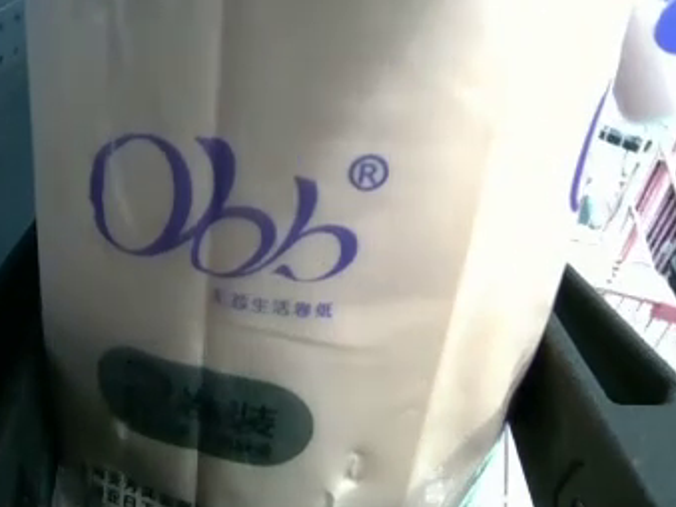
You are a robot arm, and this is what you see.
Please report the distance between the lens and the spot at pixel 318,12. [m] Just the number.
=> 0.058
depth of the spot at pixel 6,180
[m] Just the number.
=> 0.379
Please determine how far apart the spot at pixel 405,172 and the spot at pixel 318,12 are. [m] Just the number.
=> 0.018
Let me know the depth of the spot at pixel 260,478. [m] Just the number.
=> 0.081
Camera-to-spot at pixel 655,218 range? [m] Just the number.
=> 0.961
